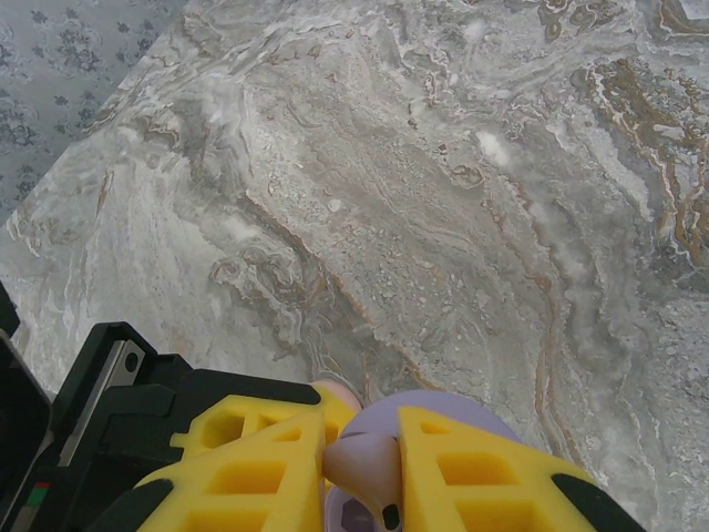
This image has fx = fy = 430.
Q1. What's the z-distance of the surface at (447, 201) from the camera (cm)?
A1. The camera is 28.2 centimeters from the surface at (447, 201).

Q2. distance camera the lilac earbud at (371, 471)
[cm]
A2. It's about 8.3 centimeters away.

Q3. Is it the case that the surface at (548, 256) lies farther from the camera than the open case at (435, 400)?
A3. yes

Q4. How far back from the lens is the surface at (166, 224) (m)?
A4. Maybe 0.375 meters.

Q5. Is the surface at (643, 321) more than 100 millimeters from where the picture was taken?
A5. yes

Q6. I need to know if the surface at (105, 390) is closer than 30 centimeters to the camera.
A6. yes

